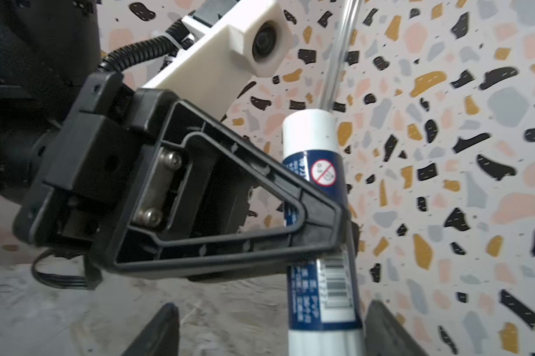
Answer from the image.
[request] Give the depth of the blue-and-white glue stick relative to the camera.
A. 0.090 meters B. 0.061 meters
[reply] A.
[request] How far sideways must you move the gripper to be aligned with the blue-and-white glue stick in metres?
[reply] Right by 0.017 meters.
